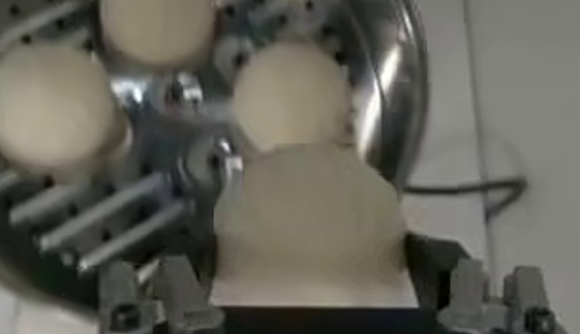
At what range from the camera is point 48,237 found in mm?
371

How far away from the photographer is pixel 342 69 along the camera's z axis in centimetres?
41.6

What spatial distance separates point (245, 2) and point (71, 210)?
0.182 metres

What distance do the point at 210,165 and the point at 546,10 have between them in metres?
0.309

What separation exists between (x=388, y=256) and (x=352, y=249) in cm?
1.4

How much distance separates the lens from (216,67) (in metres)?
0.418

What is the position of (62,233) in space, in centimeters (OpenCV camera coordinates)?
(-13.5, 3.9, 37.3)

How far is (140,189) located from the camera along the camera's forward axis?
1.276 feet

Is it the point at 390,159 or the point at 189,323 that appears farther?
the point at 390,159

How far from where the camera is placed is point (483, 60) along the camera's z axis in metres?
0.615

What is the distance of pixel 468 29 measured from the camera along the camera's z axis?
63.6cm

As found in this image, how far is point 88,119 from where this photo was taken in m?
0.361

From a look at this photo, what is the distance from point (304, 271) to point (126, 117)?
0.222m

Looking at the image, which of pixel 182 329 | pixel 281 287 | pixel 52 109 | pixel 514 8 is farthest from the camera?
pixel 514 8

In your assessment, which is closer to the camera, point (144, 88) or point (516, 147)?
point (144, 88)

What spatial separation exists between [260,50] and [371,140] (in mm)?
101

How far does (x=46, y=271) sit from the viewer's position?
1.140 ft

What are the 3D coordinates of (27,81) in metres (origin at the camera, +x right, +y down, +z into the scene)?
(-0.148, -0.048, 0.345)

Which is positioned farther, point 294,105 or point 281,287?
point 294,105

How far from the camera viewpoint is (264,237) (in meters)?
0.223

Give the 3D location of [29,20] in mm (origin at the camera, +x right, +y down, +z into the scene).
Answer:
(-174, -98, 406)

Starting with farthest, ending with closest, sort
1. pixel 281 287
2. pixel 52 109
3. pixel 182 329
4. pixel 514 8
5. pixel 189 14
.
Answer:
pixel 514 8
pixel 189 14
pixel 52 109
pixel 281 287
pixel 182 329

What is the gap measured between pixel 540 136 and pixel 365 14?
0.202 m
